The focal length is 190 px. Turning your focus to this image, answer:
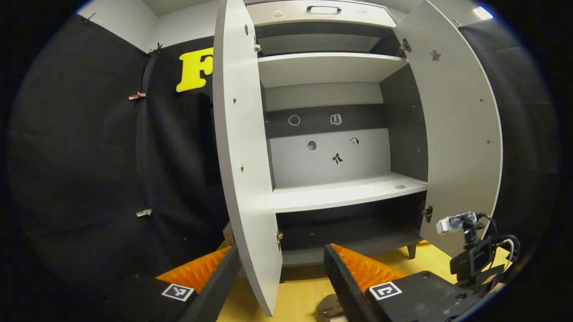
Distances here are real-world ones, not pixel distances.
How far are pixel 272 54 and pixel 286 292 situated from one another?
3.400ft

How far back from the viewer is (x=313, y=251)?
0.509 metres

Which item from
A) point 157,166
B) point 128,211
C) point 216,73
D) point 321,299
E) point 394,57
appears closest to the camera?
point 216,73

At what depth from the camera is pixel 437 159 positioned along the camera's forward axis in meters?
0.390

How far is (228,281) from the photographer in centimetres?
10.4

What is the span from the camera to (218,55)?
0.189 meters

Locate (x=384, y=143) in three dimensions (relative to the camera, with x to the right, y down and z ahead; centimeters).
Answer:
(42.4, -8.7, 72.2)

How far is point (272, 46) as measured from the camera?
24.57 inches

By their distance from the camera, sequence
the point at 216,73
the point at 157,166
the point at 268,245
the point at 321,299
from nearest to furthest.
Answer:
1. the point at 216,73
2. the point at 268,245
3. the point at 321,299
4. the point at 157,166

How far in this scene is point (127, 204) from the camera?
0.632 meters

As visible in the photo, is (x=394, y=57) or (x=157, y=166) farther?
(x=157, y=166)

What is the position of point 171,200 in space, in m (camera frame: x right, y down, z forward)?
(-0.624, 0.246, 0.852)

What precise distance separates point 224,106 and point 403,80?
2.082 ft

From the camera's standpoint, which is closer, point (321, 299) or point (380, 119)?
point (321, 299)

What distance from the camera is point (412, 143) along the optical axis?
53.4 cm

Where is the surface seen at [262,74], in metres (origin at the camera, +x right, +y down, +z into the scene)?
(-0.079, -0.332, 0.559)

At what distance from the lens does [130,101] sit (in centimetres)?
69.7

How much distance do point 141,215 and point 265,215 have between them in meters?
0.813

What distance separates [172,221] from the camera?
0.839 metres

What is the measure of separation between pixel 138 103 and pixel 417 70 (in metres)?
1.317

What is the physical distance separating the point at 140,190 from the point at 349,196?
0.981m

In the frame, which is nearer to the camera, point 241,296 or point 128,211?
point 241,296

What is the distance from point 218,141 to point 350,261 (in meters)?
0.186
